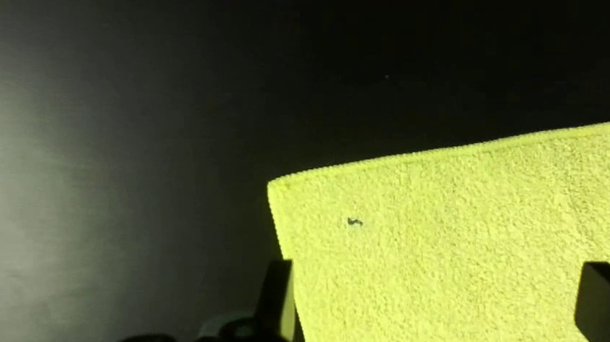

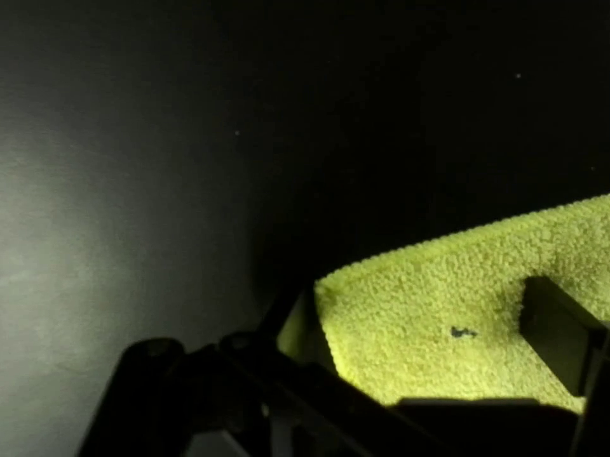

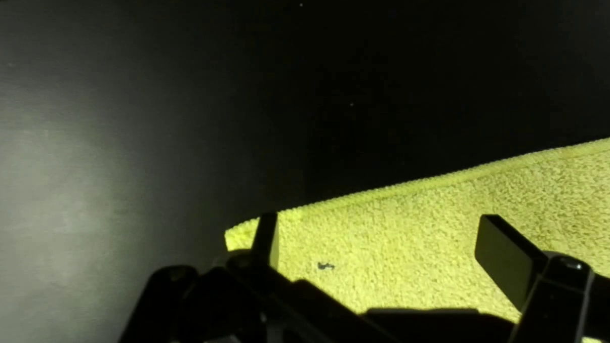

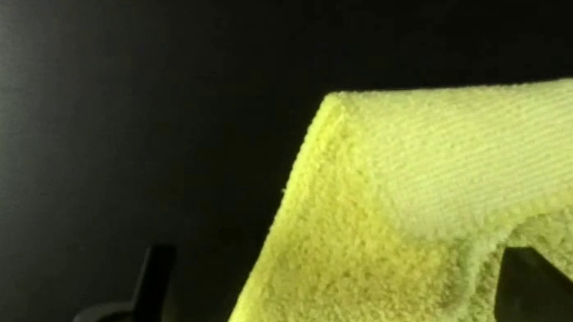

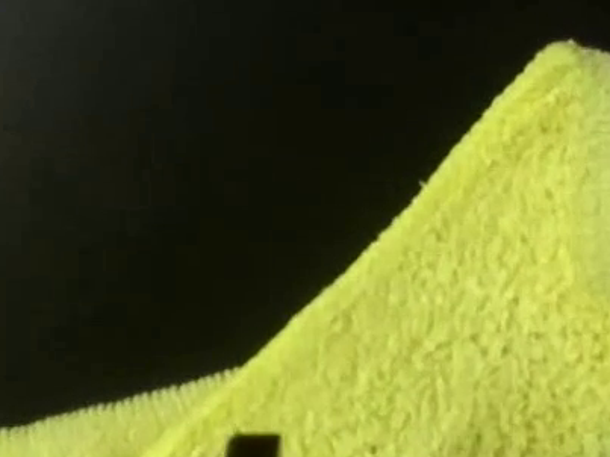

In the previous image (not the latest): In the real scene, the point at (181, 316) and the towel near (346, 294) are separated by 5.7 cm, point to point.
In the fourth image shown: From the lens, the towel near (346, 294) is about 17.6 cm away.
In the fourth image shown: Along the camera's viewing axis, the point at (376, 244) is 17.1 cm out.
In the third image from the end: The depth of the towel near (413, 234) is 19.8 cm.
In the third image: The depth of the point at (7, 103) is 16.8 cm.
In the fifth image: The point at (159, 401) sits 21.9 cm from the camera.
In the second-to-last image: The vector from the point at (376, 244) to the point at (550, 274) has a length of 4.4 cm.
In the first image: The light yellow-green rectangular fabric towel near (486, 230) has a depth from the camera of 30.8 cm.
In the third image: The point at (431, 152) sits 18.7 cm from the camera.
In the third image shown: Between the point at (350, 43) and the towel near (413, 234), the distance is 10.3 cm.
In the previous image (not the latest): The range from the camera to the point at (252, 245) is 19.1 cm.
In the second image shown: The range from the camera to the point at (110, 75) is 13.8 cm.
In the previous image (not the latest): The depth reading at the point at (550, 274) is 14.4 cm.
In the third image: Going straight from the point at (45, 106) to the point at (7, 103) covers 1.6 cm.
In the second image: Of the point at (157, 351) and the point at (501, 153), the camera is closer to the point at (157, 351).
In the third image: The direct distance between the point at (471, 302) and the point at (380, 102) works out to 12.8 cm.
